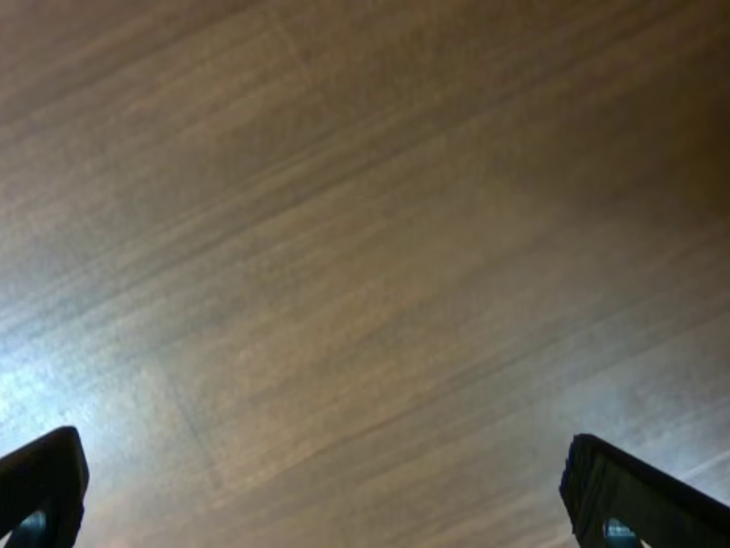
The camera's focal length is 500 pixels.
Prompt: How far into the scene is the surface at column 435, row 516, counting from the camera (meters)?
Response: 0.313

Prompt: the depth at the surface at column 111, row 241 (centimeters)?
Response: 29.5

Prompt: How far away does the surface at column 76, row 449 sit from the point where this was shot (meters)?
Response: 0.089

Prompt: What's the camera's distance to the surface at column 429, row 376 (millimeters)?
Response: 307

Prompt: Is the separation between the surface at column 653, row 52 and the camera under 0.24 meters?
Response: no

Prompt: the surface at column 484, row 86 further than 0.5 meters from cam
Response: no

